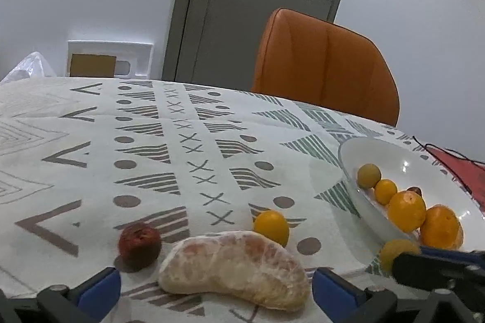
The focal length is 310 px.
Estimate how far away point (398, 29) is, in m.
1.02
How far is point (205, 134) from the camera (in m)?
0.30
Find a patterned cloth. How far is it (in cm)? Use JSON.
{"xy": [98, 169], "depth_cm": 22.7}
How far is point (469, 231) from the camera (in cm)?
25.4
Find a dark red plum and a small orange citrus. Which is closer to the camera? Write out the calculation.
Dark red plum: at (139, 246), depth ≈ 16.5 cm
Small orange citrus: at (272, 226), depth ≈ 19.7 cm
Compare the depths: 16.5 < 19.7
Closer to the camera: dark red plum
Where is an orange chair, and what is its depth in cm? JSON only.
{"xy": [324, 63], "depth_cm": 70.3}
